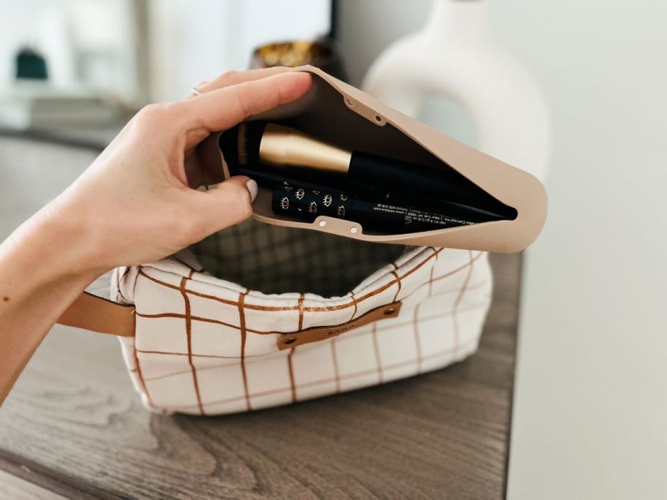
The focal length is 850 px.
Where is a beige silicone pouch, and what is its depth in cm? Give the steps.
Position in the image: (407, 145)
Edges: (210, 136), (544, 218)
Size in the image = √((544 - 210)² + (218 - 136)²) = 344 px
True size ≈ 19.5 cm
Distance = focal length × true size / size in the image = 850 × 19.5 / 344 = 48.2 cm
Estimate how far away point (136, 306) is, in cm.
47.6
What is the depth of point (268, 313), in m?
0.475
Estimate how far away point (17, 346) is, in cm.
46.5
